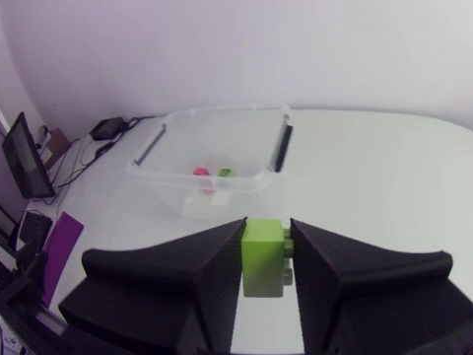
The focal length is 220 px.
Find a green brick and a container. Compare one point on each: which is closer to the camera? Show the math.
Green brick: pixel (263, 236), depth ≈ 9.6 cm
Container: pixel (206, 163), depth ≈ 57.2 cm
Compare the depths: 9.6 < 57.2
Answer: green brick
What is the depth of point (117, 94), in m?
0.845
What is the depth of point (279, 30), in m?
0.513
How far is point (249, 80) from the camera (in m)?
0.666
